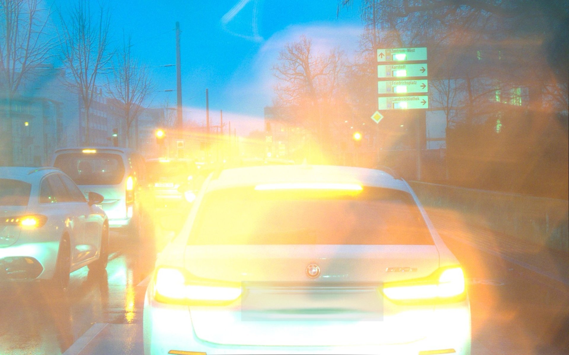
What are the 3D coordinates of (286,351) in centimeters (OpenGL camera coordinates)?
(2, -86, -497)

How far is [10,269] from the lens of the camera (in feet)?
34.4

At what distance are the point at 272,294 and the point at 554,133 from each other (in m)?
17.1

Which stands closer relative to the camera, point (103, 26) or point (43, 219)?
point (43, 219)

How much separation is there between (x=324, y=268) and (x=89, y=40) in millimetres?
30169

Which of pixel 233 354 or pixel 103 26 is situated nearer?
pixel 233 354

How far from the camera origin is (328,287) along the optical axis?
4.97 meters

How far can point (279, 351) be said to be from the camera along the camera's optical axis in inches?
196

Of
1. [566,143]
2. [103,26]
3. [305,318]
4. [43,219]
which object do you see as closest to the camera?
[305,318]

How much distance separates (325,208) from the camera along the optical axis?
502cm

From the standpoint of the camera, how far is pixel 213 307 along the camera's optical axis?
5009 millimetres

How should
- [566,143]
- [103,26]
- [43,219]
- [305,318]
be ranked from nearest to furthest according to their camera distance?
[305,318] → [43,219] → [566,143] → [103,26]

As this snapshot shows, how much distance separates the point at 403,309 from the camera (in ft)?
16.4

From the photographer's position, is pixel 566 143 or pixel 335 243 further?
pixel 566 143

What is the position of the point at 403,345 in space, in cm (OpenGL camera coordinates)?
(59, -83, -498)

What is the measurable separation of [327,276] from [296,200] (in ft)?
1.32

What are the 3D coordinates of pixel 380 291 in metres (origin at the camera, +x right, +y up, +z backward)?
(0.48, -0.58, -4.99)

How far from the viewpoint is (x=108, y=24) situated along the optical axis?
34.1 metres

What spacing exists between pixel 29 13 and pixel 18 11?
2.20ft

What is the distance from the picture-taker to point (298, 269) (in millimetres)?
4968

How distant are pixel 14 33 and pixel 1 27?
2.24 feet

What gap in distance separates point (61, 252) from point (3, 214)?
75 cm

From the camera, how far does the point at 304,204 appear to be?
198 inches
